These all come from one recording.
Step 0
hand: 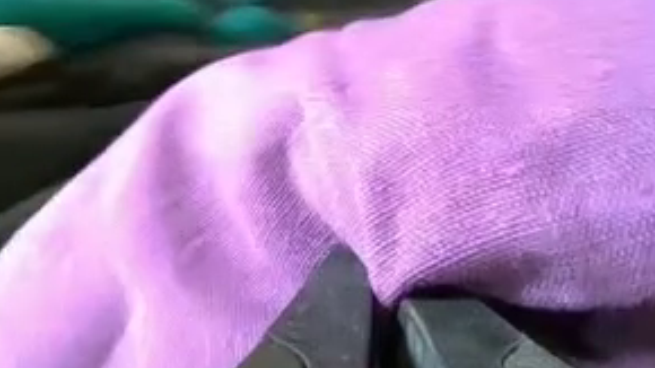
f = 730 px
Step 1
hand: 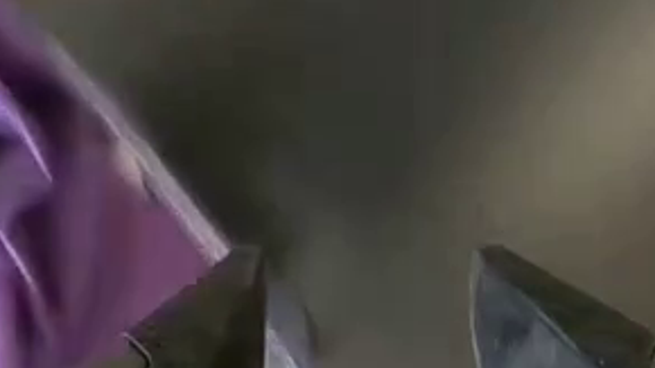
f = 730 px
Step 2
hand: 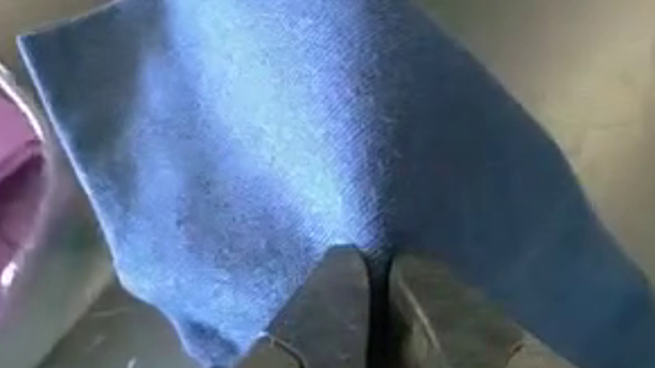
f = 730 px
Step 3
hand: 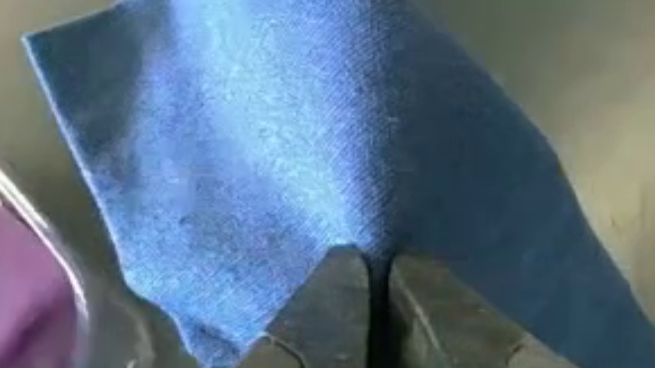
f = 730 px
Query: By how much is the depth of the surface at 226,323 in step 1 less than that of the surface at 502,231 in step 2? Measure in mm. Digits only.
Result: 49
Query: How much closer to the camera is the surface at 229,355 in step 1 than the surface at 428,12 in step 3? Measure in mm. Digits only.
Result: 267
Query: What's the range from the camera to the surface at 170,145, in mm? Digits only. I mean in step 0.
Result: 114
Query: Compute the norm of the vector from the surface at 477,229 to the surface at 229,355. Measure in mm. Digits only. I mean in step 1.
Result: 197
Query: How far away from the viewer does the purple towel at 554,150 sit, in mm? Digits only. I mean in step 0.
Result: 90
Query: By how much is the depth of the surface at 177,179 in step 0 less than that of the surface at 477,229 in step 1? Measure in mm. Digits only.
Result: 151
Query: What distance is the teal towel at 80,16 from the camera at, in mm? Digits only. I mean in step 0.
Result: 195
